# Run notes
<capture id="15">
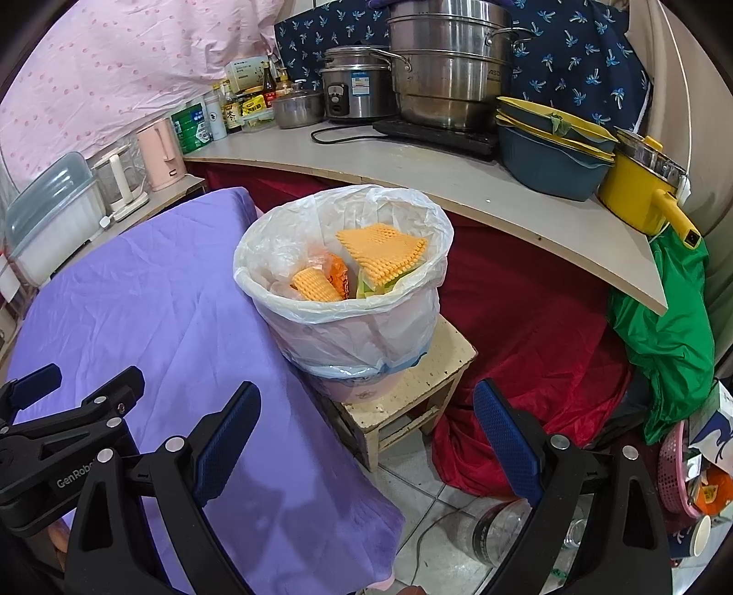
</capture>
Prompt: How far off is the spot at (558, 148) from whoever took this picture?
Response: Roughly 0.303 metres from the viewpoint.

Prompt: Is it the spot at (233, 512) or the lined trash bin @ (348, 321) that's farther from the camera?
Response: The farther one is the lined trash bin @ (348, 321).

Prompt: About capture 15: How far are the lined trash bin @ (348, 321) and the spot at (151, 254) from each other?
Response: That's roughly 0.394 metres.

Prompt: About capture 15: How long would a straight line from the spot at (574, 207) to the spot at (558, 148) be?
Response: Just about 0.112 metres.

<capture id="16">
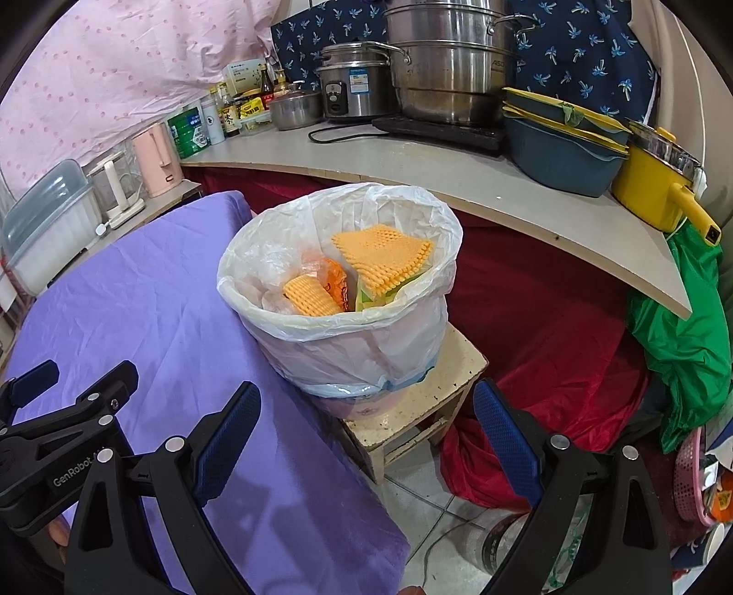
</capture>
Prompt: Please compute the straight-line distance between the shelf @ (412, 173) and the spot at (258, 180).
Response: Close to 0.462 metres.

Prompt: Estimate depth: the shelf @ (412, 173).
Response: It's 0.378 metres away.

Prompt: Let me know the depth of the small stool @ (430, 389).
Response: Estimated at 0.442 metres.

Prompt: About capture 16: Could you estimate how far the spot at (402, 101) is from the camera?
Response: Maybe 0.489 metres.

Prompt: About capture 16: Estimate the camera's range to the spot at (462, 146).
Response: It's about 0.477 metres away.

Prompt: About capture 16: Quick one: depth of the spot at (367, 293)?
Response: That's 0.272 metres.

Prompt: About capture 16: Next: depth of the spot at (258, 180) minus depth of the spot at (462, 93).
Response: Estimated 0.254 metres.

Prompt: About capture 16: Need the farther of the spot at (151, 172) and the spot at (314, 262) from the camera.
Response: My answer is the spot at (151, 172).

